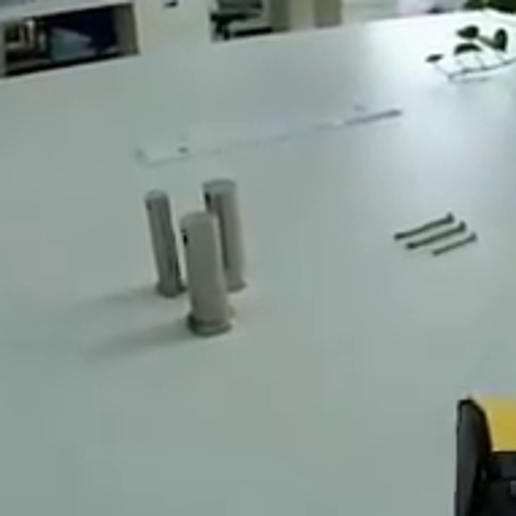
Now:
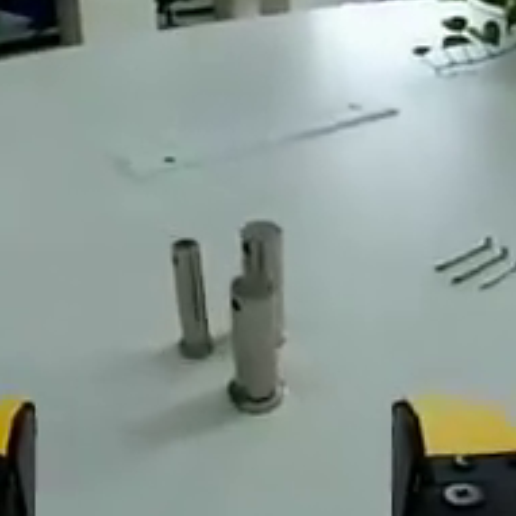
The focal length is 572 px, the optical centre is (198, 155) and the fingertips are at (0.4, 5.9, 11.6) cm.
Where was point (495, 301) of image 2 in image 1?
[448, 265]
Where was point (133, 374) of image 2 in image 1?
[112, 307]
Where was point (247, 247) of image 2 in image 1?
[208, 199]
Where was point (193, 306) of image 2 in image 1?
[166, 254]
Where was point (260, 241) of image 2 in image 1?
[219, 195]
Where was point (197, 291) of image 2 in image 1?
[169, 241]
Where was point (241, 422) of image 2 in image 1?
[194, 343]
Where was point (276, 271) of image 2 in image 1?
[233, 221]
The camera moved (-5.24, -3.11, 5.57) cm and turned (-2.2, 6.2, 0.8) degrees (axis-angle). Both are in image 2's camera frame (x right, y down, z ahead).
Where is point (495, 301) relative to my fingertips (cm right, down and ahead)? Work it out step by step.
Match in image 1: (448, 265)
Lens distortion: too large to triangulate
Estimated depth ~ 29.2 cm
Right of the camera ~ 17.2 cm
Down from the camera ~ 8.5 cm
From the fingertips = (right, down, depth) - fingertips = (17.2, 8.5, 29.2) - (0.4, 5.9, 11.6) = (16.8, 2.6, 17.6) cm
Is that point where the fingertips would close? no
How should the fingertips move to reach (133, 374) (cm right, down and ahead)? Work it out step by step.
Match in image 1: (112, 307)
Lens distortion: too large to triangulate
Estimated depth ~ 27.0 cm
Right of the camera ~ -3.2 cm
Down from the camera ~ 11.0 cm
From the fingertips = (right, down, depth) - fingertips = (-3.2, 11.0, 27.0) - (0.4, 5.9, 11.6) = (-3.6, 5.1, 15.4) cm
Is that point where the fingertips would close? no
